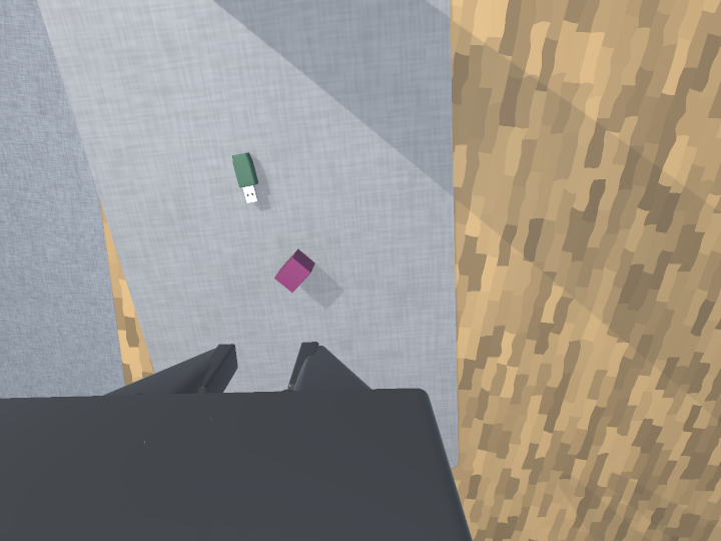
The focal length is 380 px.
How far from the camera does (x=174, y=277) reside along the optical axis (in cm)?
31.6

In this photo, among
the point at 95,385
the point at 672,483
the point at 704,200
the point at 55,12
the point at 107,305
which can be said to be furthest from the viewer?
the point at 95,385

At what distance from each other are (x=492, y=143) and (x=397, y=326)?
160 millimetres

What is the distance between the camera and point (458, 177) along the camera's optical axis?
286 mm

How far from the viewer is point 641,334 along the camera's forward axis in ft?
1.06

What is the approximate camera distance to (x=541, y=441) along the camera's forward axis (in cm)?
36.4

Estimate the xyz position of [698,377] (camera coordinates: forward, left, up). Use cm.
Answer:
(33.7, -29.7, -9.4)

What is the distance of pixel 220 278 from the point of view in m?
0.32

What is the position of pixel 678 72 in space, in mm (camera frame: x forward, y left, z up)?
(260, -215, 134)

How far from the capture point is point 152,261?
1.025 feet

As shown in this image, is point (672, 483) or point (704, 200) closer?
point (704, 200)

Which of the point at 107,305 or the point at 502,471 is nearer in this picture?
the point at 502,471

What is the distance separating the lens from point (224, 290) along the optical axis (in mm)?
319

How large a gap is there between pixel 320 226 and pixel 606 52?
0.23 m

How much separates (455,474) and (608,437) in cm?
14.8

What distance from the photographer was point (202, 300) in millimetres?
322

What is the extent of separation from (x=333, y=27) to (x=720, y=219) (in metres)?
0.32
